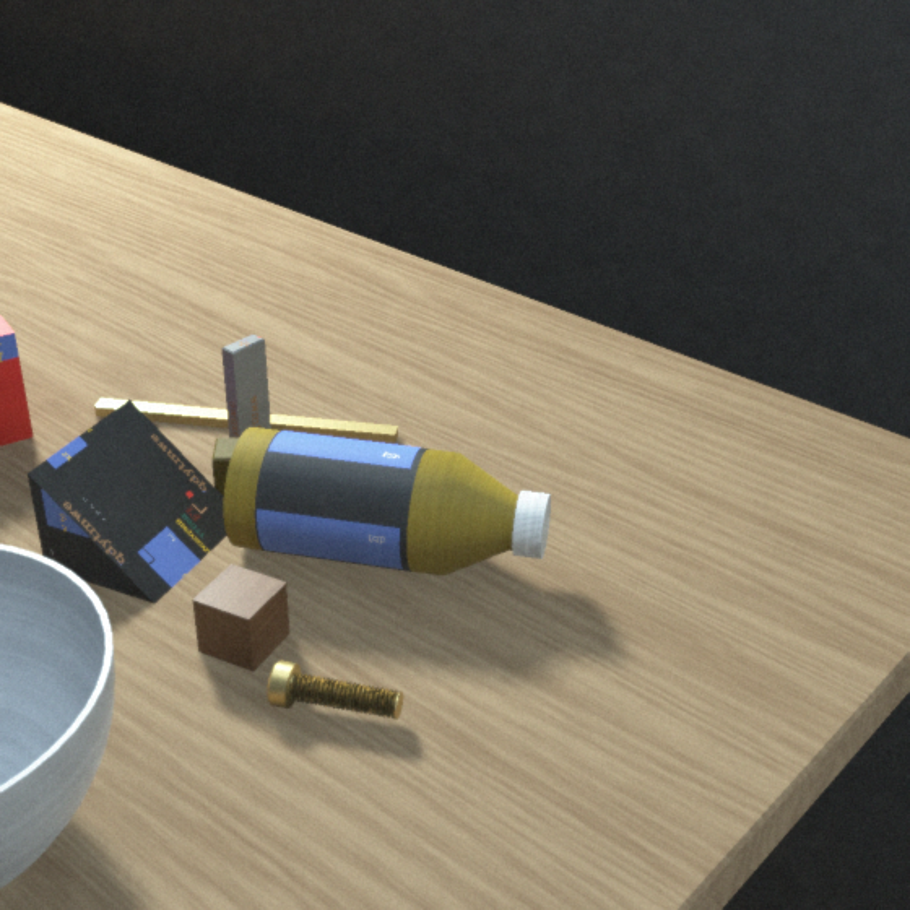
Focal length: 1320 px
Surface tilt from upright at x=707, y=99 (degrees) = 0
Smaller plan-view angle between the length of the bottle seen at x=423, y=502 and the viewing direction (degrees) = 78
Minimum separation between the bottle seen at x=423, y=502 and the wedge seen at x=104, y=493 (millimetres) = 8
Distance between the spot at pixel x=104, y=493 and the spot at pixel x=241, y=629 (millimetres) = 111
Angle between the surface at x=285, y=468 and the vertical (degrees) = 57
